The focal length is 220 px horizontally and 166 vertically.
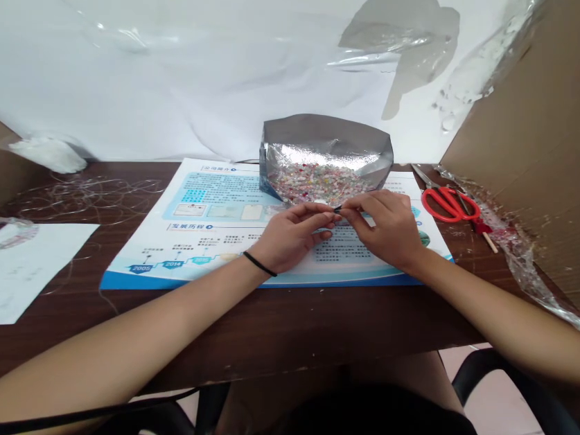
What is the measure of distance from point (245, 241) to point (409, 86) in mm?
370

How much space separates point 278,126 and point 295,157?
0.069 m

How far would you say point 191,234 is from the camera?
33.7cm

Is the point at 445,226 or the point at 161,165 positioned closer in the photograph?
the point at 445,226

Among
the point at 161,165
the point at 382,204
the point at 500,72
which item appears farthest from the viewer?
the point at 161,165

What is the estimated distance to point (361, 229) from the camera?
0.235m

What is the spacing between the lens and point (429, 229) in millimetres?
306

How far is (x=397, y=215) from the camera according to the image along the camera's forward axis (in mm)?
204

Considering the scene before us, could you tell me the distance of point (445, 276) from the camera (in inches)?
8.04

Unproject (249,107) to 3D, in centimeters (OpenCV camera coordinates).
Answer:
(-5.4, -20.7, 33.3)

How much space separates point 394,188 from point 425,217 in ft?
0.305

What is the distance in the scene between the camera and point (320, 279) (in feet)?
0.868

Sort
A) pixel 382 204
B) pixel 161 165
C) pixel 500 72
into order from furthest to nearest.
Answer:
pixel 161 165
pixel 500 72
pixel 382 204

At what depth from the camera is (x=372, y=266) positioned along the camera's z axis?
275mm

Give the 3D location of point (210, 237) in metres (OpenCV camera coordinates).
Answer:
(-0.102, 0.036, 0.330)

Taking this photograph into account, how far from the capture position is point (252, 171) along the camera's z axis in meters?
0.419

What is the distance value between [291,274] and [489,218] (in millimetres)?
345

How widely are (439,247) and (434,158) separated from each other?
0.267 metres

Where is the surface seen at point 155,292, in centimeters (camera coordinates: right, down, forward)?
(-14.2, 11.0, 28.4)

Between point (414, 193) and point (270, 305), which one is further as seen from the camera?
point (414, 193)

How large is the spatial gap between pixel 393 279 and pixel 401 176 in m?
0.263

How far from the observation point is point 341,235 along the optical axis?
1.026ft

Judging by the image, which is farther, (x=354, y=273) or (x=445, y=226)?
(x=445, y=226)
